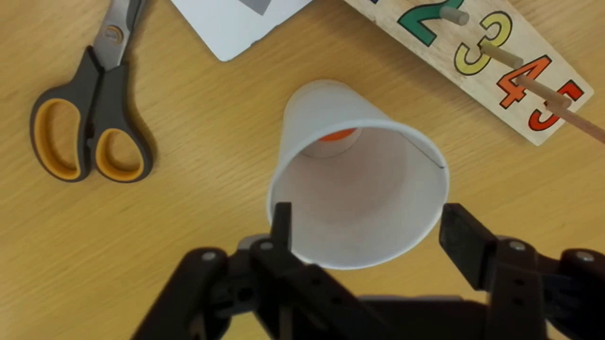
Which is farther from the spot the photo was taken from, the point at (234, 322) or the point at (588, 62)? Reply in plain English.
Probably the point at (234, 322).
Can you measure the point at (234, 322) to the point at (164, 280)? A rough figure will do. Reply in plain English.
Just about 10 centimeters.
Which is nearest the camera out of the point at (433, 211) and the point at (181, 201)? Reply in plain English.
The point at (433, 211) is in front.
Give me the depth of the point at (98, 265). A rough figure will do. Reply in plain English.
31 centimeters or so.
How far do you reckon the point at (433, 211) is from the point at (181, 201)? A rough figure will do. Reply in plain English.
Looks like 20 centimeters.
If you measured straight from the point at (98, 265) to the point at (588, 62) with a ruler, what would you get? A rough figure will do. Reply in plain English.
I'd say 43 centimeters.
How far off is the point at (164, 280) from whoever took this picture? A rough figure will do. Reply in plain English.
The depth is 33 centimeters.
